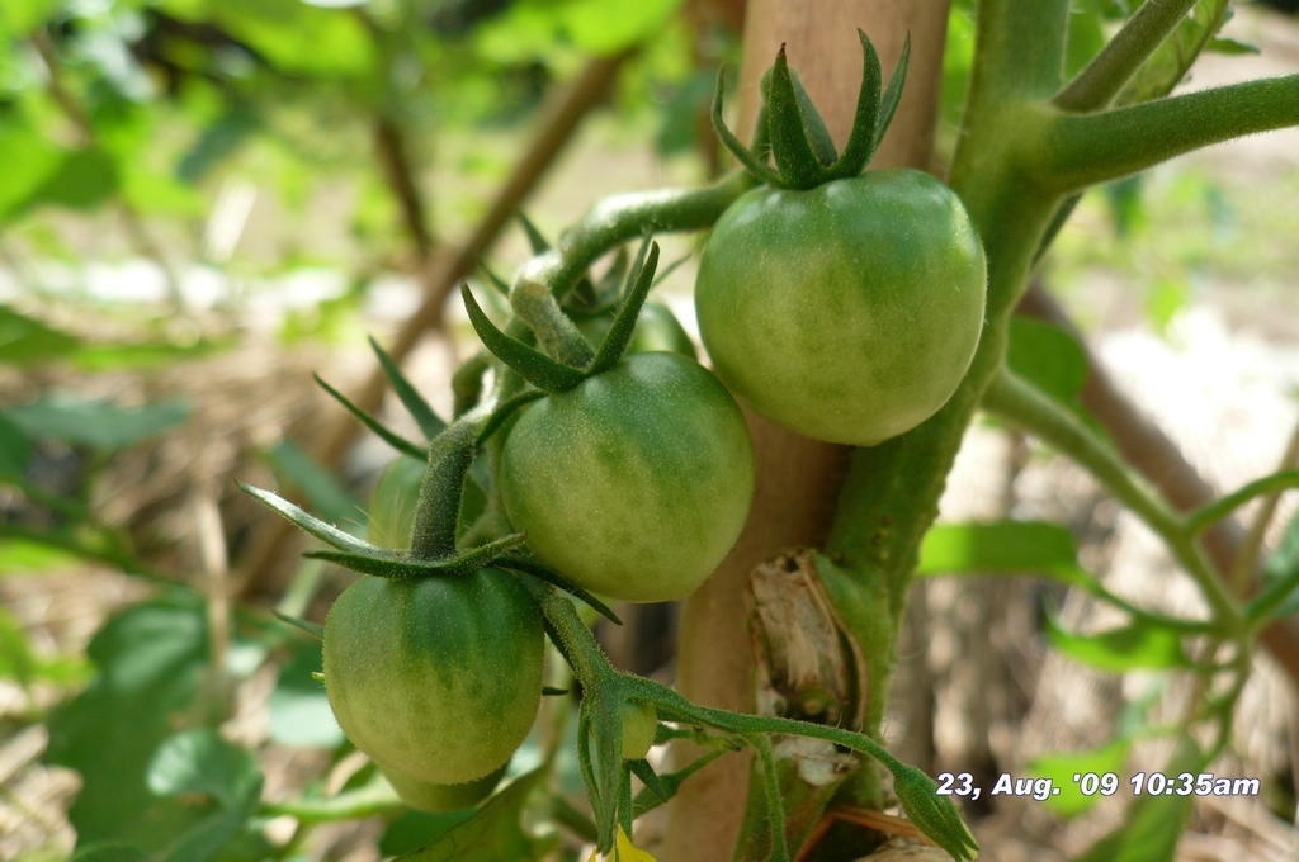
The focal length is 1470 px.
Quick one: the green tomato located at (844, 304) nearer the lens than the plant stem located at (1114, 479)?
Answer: yes
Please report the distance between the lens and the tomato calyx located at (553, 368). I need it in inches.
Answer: roughly 7.7 inches
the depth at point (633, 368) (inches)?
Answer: roughly 7.8 inches
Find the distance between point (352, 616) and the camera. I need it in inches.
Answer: roughly 7.5 inches
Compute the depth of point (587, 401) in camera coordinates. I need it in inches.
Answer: roughly 7.7 inches
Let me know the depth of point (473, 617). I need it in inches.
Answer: roughly 7.4 inches
